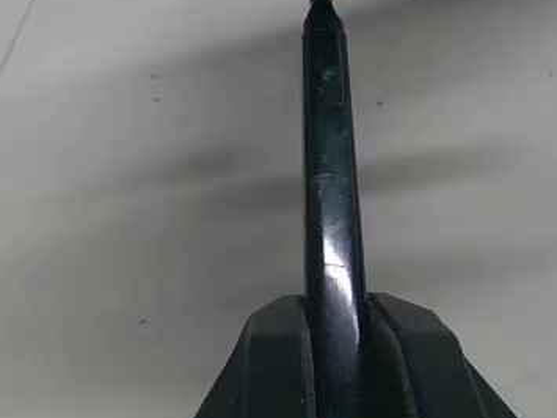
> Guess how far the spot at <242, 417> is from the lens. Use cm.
6.6 cm
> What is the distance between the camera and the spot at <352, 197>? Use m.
0.104 m
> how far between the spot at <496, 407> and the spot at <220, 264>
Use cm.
13.7 cm
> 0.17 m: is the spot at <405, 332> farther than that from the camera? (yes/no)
no
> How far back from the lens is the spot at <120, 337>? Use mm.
192 mm
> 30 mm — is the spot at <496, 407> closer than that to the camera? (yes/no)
no
